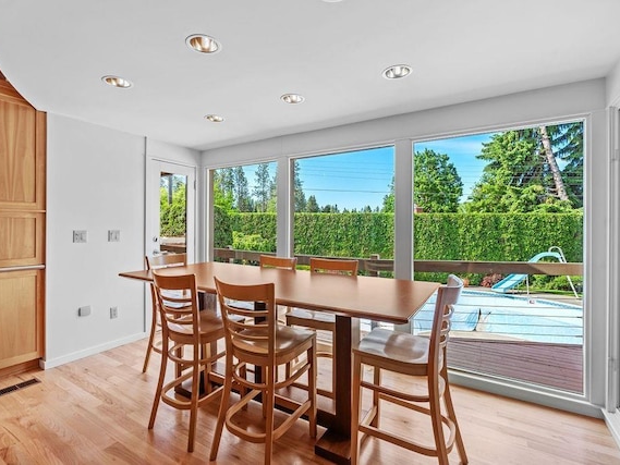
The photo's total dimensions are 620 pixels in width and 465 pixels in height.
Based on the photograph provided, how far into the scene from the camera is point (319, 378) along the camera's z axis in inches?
113

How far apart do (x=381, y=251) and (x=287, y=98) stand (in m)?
1.65

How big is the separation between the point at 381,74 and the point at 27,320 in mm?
3574

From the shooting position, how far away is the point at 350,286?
209 cm

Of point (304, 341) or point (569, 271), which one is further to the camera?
point (569, 271)

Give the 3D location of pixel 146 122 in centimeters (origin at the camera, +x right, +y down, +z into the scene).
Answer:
(-163, -110, 325)

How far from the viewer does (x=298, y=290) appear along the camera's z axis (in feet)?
6.39

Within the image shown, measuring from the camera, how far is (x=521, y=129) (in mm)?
2657

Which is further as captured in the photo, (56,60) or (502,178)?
(502,178)

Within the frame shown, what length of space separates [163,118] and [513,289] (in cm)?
344

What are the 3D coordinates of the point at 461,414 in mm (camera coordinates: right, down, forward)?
(1060, 1278, 2372)

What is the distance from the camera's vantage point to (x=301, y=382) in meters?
2.71

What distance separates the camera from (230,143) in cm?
412

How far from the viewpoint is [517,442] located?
6.78 feet

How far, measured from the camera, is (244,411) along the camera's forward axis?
2325mm

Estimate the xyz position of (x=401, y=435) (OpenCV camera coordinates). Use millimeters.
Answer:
(577, 1287, 2130)

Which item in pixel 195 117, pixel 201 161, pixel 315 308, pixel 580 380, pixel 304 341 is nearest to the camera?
pixel 315 308

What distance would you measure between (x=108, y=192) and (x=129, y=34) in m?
2.14

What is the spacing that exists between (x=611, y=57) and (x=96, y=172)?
421cm

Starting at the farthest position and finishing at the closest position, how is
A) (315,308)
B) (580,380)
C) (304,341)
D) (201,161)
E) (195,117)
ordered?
(201,161)
(195,117)
(580,380)
(304,341)
(315,308)

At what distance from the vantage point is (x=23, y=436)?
6.58ft

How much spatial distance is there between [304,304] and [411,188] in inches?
72.9

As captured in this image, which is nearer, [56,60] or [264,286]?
[264,286]
